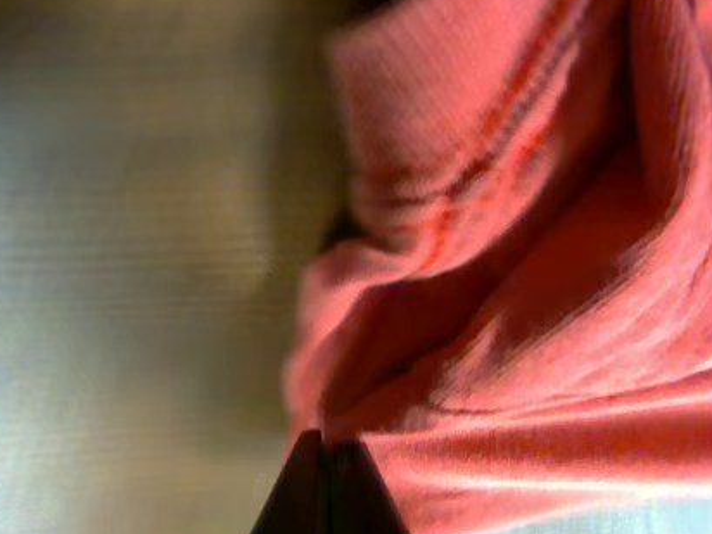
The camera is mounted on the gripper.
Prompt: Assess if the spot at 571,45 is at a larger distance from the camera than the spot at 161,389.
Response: no

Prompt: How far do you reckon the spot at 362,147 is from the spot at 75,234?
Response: 4.0 centimetres

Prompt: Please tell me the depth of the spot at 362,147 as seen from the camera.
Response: 7.2 centimetres

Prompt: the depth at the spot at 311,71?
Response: 6.6 centimetres

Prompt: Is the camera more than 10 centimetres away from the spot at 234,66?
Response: no

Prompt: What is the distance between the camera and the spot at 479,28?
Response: 6.5 centimetres

